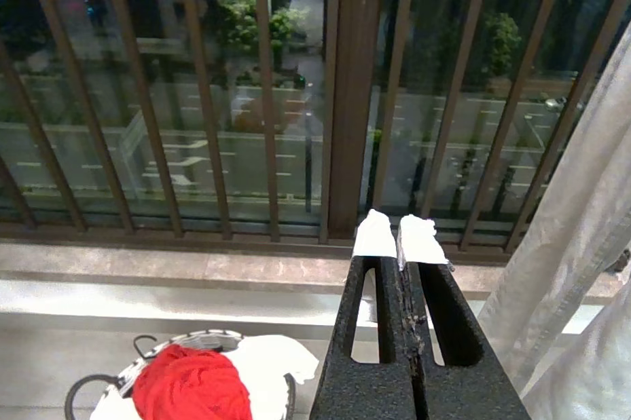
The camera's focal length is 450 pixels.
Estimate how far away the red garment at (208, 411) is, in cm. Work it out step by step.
Real size: about 19.9 cm
Edges: (140, 416), (249, 409)
Size in pixels = sqrt((249 - 140)^2 + (416 - 409)^2) = 109 px
Depth = focal length * real size / size in pixels = 450 * 19.9 / 109 = 82.2 cm
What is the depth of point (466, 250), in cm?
127.4
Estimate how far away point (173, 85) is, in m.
0.951
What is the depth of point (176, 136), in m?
1.041
